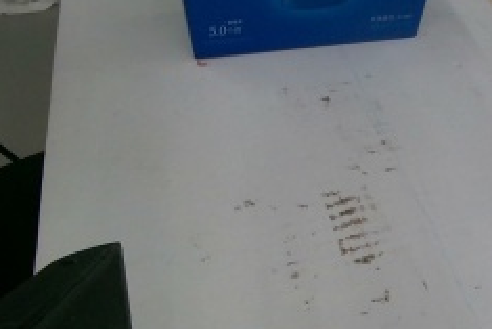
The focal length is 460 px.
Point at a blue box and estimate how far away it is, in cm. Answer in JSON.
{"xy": [252, 17], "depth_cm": 44.5}
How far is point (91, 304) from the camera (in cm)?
7.8
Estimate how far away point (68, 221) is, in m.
0.354
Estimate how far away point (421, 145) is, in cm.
41.3
